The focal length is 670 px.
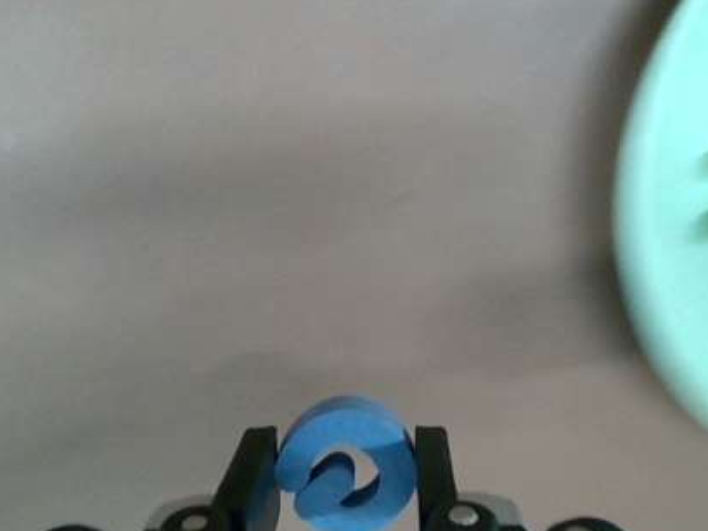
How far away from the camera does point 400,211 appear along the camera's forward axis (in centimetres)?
21.3

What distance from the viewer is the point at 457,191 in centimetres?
20.9

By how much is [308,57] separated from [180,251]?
2.95 inches

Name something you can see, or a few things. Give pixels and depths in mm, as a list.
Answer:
- round blue letter (336, 433): 149 mm

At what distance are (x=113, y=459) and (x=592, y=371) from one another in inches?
6.69

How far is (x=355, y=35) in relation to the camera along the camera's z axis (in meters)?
0.197

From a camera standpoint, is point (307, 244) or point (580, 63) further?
point (307, 244)

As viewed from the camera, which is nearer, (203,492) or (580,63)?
(580,63)

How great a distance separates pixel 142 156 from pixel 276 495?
0.368 ft

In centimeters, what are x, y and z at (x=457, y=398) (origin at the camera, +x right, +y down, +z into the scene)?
(3.6, 4.5, 23.2)

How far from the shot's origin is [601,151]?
0.203 m

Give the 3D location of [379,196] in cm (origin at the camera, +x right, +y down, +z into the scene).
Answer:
(0.8, -2.2, 21.1)

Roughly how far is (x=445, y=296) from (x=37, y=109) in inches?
5.56

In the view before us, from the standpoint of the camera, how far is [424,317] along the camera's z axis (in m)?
0.223

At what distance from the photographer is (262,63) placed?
201 millimetres

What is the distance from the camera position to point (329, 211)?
0.214m

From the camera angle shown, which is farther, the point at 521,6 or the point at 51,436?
the point at 51,436

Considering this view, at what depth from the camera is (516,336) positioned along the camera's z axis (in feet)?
0.733
